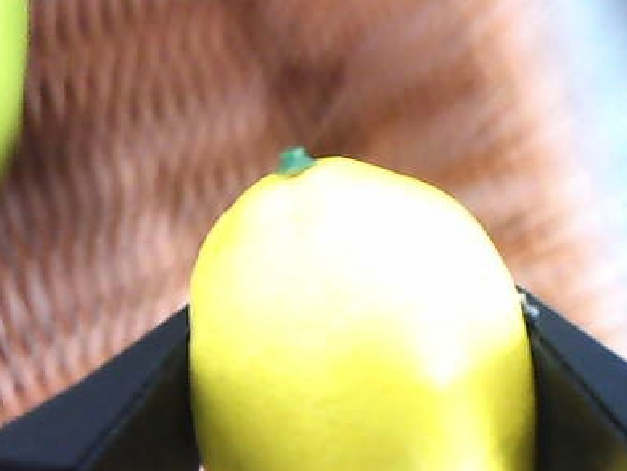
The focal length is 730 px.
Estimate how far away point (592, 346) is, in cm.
10.6
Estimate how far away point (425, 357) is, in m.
0.09
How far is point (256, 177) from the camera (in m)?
0.20
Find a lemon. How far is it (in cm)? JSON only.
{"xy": [364, 383], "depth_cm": 9.2}
